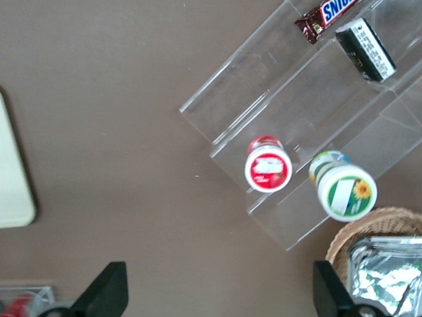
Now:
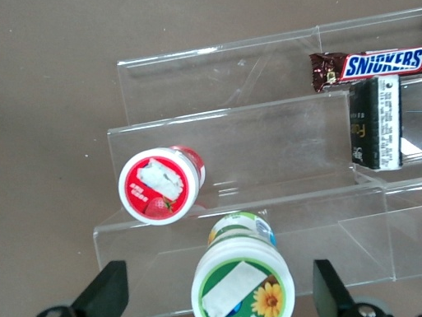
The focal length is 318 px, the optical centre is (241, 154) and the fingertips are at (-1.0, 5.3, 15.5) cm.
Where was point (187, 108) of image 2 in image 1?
[239, 109]
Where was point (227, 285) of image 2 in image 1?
[338, 194]
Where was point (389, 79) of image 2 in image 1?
[357, 23]
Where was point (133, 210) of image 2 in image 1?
[264, 189]
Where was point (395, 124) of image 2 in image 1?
[377, 47]
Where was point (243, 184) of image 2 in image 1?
[306, 135]
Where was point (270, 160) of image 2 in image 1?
[313, 110]
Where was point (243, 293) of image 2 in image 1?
[348, 194]
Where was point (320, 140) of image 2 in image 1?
[336, 78]
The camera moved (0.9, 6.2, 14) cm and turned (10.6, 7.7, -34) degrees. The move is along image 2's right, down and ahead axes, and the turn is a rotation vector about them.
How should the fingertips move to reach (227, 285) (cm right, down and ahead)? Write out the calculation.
Match in image 1: (338, 194)
Lens distortion: small, but the shift is too small to rely on once the turn is undone
Estimated depth ≈ 16.2 cm
Right of the camera = (x - centre x) · depth / focal length = (227 - 241) · 16.2 / 318 = -0.7 cm
Down from the camera = (y - centre y) · depth / focal length = (285 - 154) · 16.2 / 318 = 6.7 cm
From the fingertips = (right, down, depth) - fingertips = (-0.7, 6.7, 16.2) - (-1.0, 5.3, 15.5) = (0.3, 1.4, 0.7) cm
Would the fingertips close on that exact spot? maybe
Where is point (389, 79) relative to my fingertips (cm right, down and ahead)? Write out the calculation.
Match in image 1: (357, 23)
Lens distortion: small
With the camera's turn undone = (357, 23) rotated by (-10.6, -7.7, 34) degrees = (342, 156)
Parallax in y = 156 - 79 = 77 px
Pixels from centre = 156 - 154 = 2 px
Depth = (focal length · move down - pixels from centre · move ahead) / parallax = (318 · 6.2 - 2 · 14) / 77 = (1971.6 - 28) / 77 = 1943.6 / 77 = 25.2 cm
Right of the camera = (x - centre x) · depth / focal length = (389 - 241) · 25.2 / 318 = 11.7 cm
Down from the camera = (y - centre y) · depth / focal length = (79 - 154) · 25.2 / 318 = -5.9 cm
From the fingertips = (right, down, depth) - fingertips = (11.7, -5.9, 25.2) - (-1.0, 5.3, 15.5) = (12.7, -11.2, 9.7) cm
Would the fingertips close on that exact spot? no
